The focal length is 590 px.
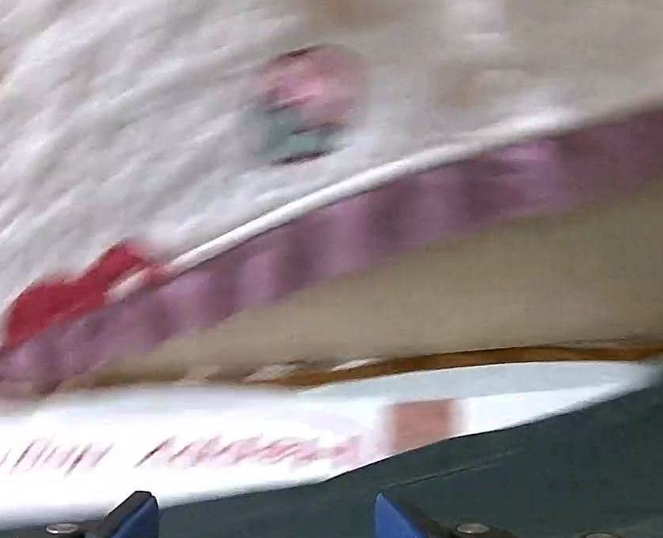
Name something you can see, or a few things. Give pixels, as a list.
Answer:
- purple ruffle (352, 233)

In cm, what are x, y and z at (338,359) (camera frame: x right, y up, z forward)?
(0.5, -6.1, 39.8)

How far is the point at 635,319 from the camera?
360 mm

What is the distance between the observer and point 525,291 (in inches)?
14.29

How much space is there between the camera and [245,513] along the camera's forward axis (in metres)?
0.288

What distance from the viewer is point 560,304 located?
1.192 feet

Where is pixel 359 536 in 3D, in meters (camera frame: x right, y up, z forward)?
(0.015, -0.127, 0.260)

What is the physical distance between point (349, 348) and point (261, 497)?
0.129 m

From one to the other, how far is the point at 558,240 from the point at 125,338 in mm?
308

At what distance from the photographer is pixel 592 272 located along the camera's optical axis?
0.352 m

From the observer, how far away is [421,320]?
0.380 metres

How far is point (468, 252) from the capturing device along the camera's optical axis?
1.177ft

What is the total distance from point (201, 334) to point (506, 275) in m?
0.211

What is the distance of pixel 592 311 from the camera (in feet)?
1.189
